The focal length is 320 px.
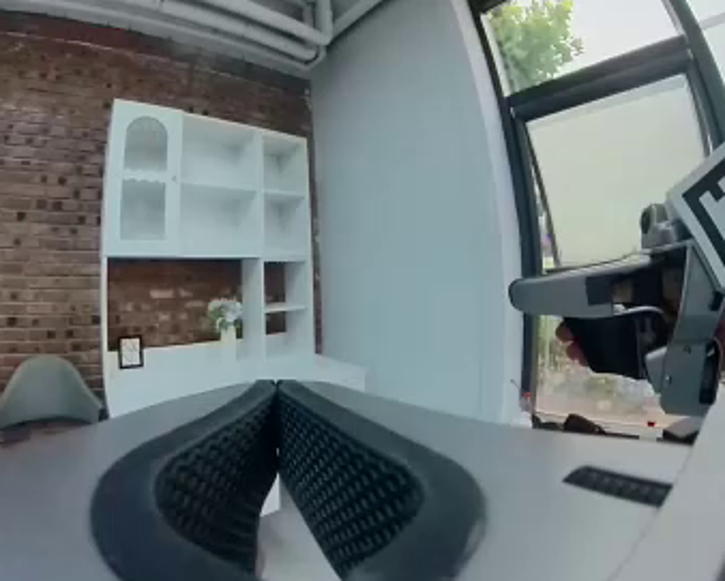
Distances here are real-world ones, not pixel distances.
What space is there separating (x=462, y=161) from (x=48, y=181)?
185.6cm

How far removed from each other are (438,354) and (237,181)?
4.323 ft

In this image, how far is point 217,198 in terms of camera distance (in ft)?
4.716

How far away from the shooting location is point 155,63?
1201 mm

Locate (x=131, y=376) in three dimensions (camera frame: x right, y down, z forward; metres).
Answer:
(-0.902, 0.391, 1.105)

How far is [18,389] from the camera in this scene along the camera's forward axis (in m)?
0.847

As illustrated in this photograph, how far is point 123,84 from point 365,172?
1392 mm

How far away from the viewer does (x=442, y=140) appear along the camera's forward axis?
1.433m

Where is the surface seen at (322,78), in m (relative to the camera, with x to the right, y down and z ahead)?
(-0.202, -1.416, 1.890)

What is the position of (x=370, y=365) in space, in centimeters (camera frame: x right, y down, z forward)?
(4.8, 41.2, 183.6)

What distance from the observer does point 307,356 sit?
5.395ft

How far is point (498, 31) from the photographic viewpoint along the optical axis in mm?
1431

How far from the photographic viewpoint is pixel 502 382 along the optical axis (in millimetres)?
1380

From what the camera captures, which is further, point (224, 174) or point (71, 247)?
point (224, 174)

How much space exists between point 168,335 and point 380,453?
1629mm

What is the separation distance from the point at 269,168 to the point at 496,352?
1.469 meters

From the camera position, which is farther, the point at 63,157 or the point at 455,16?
the point at 455,16

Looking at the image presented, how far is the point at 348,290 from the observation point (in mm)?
1903

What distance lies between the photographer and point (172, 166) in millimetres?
1082

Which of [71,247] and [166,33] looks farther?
[166,33]

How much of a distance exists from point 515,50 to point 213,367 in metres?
2.166
